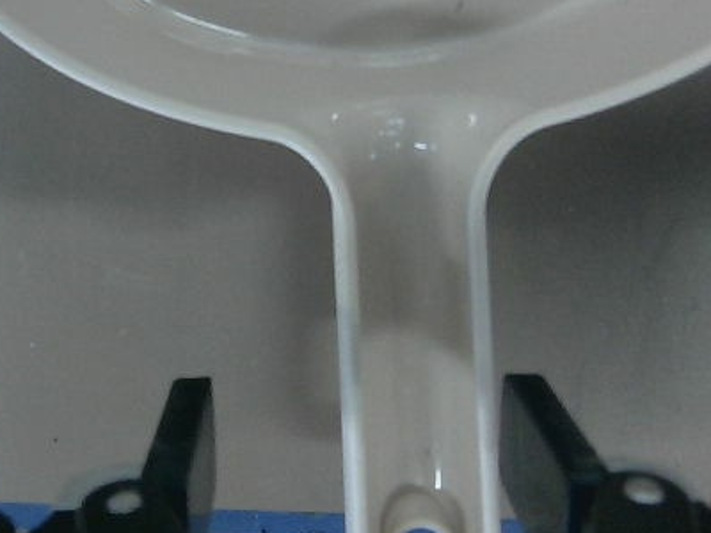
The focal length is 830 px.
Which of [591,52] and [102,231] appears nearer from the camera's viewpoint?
[591,52]

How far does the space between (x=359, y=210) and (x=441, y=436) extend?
0.054 m

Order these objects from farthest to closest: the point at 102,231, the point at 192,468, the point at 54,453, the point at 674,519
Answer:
the point at 54,453, the point at 102,231, the point at 192,468, the point at 674,519

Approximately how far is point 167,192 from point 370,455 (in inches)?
3.76

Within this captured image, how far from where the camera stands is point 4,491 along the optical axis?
10.35 inches

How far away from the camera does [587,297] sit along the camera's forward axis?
24.6 centimetres

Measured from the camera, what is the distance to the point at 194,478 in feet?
0.431

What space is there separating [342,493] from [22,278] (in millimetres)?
118

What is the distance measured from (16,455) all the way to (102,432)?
0.095 ft

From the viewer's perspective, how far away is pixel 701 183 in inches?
9.30

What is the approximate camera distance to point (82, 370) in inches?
9.84

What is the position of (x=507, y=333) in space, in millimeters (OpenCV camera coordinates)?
(44, 19, 249)

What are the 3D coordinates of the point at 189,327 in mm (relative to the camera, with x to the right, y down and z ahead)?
(-49, 18, 246)

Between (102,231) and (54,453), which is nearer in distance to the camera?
(102,231)

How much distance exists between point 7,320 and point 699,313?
0.203 metres

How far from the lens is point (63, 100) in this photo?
0.223 m

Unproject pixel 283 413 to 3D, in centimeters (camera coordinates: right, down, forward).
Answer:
(-2.2, 4.4, 25.6)

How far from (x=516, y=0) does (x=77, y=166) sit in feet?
0.420

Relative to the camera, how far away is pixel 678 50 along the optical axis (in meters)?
0.173

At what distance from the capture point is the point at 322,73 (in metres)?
0.204

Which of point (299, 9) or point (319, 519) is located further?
point (319, 519)

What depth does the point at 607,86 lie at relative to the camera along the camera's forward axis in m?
0.168

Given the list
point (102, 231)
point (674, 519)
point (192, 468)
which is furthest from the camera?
point (102, 231)
